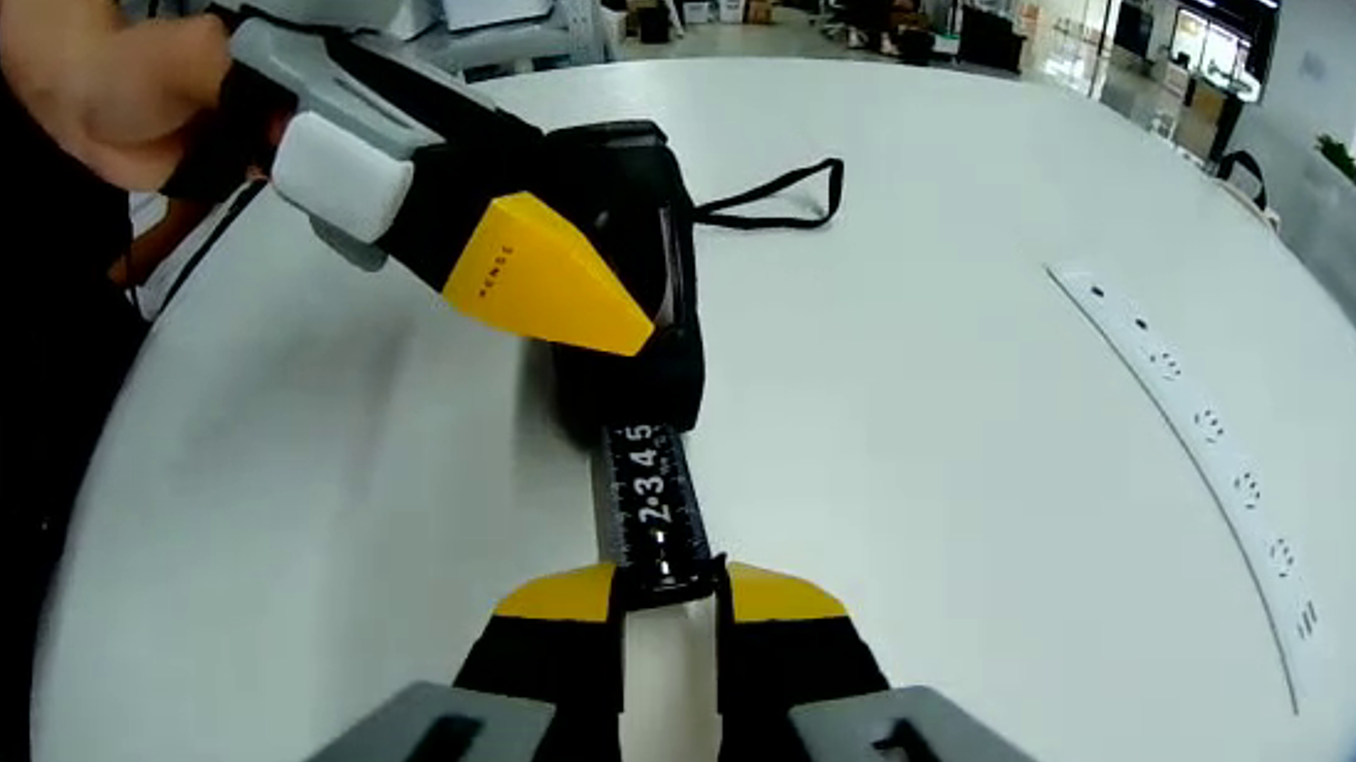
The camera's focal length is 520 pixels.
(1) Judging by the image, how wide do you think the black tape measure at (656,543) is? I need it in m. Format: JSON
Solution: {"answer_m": 0.025}
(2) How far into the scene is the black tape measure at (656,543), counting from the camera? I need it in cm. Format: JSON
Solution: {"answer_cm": 11.6}
